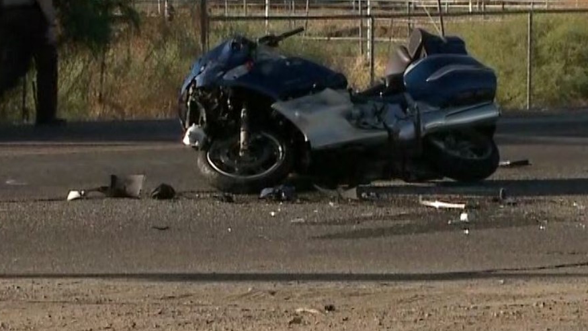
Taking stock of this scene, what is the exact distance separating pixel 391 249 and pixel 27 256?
2286 millimetres

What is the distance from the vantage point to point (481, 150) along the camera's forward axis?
1533cm

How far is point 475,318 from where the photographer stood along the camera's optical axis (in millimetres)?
9423

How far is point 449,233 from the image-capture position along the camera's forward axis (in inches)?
512

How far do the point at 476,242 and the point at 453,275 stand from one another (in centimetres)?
135

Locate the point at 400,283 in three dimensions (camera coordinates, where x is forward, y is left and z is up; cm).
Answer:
(1093, -60, -67)

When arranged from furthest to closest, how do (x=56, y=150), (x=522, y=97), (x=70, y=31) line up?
(x=522, y=97)
(x=70, y=31)
(x=56, y=150)

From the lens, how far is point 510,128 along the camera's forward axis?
20.8 meters

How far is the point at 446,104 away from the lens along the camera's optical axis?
14739 mm

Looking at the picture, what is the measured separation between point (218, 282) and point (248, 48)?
11.7 feet

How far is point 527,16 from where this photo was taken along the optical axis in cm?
2995

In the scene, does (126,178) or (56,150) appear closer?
(126,178)

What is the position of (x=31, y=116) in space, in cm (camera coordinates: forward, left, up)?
(2333, 313, 59)

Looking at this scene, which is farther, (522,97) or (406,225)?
(522,97)

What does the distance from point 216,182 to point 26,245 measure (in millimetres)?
2098

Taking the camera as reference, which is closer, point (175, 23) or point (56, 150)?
point (56, 150)

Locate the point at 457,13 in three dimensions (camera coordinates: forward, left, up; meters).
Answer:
(25.62, -2.17, 2.03)

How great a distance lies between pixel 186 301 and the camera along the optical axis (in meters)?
10.2

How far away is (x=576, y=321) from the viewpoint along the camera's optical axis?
9.32 meters

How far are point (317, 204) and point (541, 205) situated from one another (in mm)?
1673

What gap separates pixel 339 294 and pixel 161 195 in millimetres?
4500

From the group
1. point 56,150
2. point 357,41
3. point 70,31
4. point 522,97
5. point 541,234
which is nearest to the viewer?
point 541,234

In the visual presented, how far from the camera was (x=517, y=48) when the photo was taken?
3039cm
